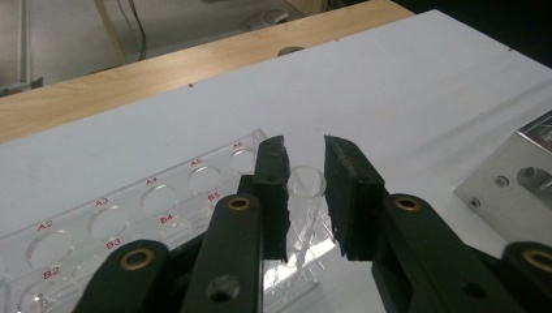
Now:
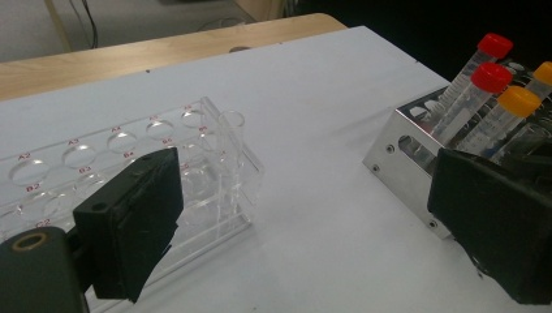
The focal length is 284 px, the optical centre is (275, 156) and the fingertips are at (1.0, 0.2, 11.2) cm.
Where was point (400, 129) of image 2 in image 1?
[522, 158]
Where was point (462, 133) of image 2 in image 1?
out of view
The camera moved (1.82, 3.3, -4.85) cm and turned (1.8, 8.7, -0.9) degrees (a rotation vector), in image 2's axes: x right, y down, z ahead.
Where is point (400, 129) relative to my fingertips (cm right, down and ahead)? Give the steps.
Same point in image 1: (522, 158)
Lens distortion: small
Corrected for the turn = (522, 158) rotated by (-1.8, -8.7, 0.9) degrees = (455, 169)
Disparity in x = 455 - 400 = 55 px
Pixels from centre = 455 - 275 = 180 px
Depth = (focal length · move right - pixels from centre · move ahead) / disparity = (284 · 1.82 - 180 · (-4.85)) / 55 = (516.88 - (-873)) / 55 = 1389.88 / 55 = 25.3 cm
Right of the camera = (x - centre x) · depth / focal length = (400 - 275) · 25.3 / 284 = 11.1 cm
Down from the camera = (y - centre y) · depth / focal length = (129 - 156) · 25.3 / 284 = -2.4 cm
From the fingertips = (right, down, depth) - fingertips = (11.1, -2.4, 25.3) - (1.0, 0.2, 11.2) = (10.1, -2.6, 14.1) cm
If I closed now, would that point be between the fingertips? no
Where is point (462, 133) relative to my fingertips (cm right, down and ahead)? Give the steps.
Same point in image 1: out of view, so can't triangulate
Depth by eye ≈ 22.5 cm
Right of the camera ≈ 15.0 cm
Down from the camera ≈ -1.8 cm
From the fingertips = (right, down, depth) - fingertips = (15.0, -1.8, 22.5) - (1.0, 0.2, 11.2) = (14.0, -2.0, 11.3) cm
If I closed now, would that point be between the fingertips? no
